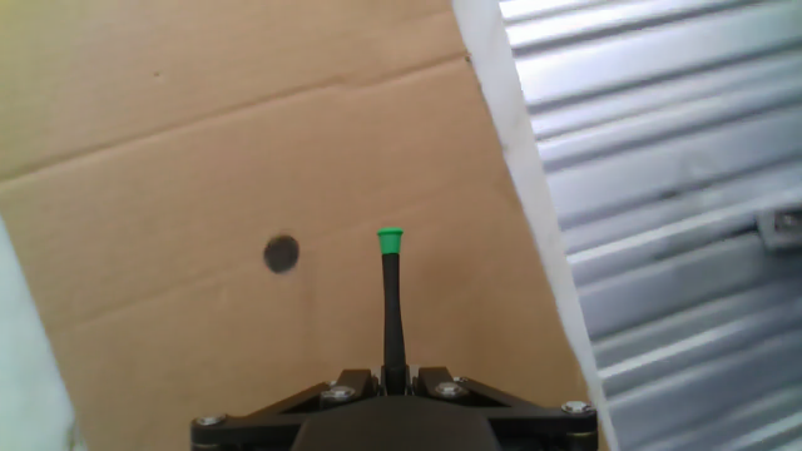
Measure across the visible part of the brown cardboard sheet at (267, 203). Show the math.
True size ≈ 29.3 cm
Edges: (12, 234), (508, 175)
Size in the image = √((508 − 12)² + (234 − 175)²) = 499 px
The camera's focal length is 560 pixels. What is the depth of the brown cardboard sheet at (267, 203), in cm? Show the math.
Depth = focal length × true size / size in the image = 560 × 29.3 / 499 = 32.9 cm
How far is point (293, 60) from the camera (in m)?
0.34
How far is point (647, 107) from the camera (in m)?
0.41
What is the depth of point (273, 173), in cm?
34.0
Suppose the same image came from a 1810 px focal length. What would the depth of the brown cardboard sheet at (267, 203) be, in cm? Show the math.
Depth = focal length × true size / size in the image = 1810 × 29.3 / 499 = 106.3 cm
